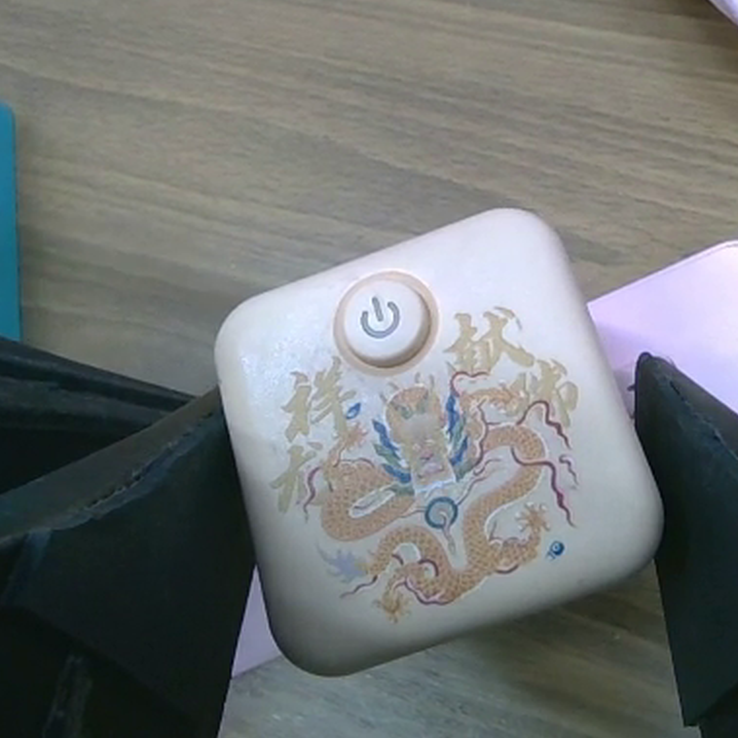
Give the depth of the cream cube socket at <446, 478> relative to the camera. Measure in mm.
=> 119 millimeters.
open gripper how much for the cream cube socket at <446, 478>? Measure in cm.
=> 6 centimeters.
